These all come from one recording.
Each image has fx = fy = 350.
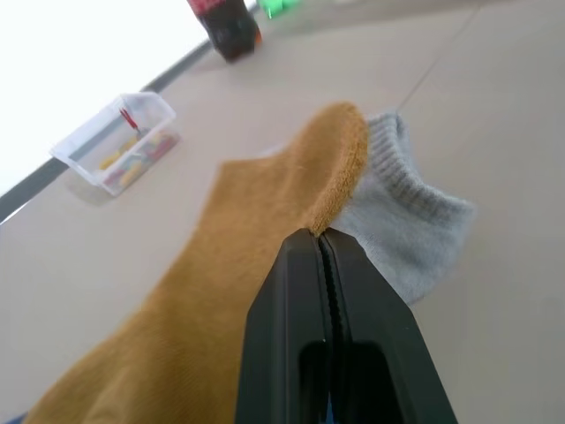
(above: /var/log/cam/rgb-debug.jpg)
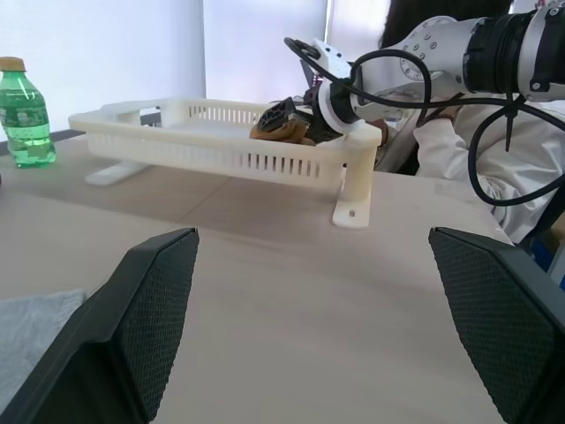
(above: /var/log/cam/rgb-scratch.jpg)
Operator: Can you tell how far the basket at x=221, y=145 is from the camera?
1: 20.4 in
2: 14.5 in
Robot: 2
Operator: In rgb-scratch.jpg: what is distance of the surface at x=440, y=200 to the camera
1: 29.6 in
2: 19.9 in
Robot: 2
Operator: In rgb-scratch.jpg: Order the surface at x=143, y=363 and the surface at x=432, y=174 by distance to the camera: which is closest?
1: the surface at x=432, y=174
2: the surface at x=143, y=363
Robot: 2
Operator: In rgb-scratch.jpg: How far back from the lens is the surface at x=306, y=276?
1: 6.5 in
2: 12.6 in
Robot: 2
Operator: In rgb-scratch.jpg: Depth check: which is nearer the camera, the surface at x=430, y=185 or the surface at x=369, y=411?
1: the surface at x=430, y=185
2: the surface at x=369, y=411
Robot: 2
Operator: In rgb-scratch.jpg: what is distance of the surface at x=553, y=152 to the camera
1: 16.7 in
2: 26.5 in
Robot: 2
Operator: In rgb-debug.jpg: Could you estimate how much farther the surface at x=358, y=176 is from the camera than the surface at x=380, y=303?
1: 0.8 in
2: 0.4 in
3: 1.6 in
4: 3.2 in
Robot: 3
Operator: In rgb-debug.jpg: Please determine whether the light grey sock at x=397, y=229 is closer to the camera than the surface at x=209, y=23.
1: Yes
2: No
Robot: 1
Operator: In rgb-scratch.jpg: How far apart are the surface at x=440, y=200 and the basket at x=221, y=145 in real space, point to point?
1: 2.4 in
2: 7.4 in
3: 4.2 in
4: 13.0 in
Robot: 4
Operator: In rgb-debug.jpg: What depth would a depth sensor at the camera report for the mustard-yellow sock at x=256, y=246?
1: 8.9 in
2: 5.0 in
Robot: 2
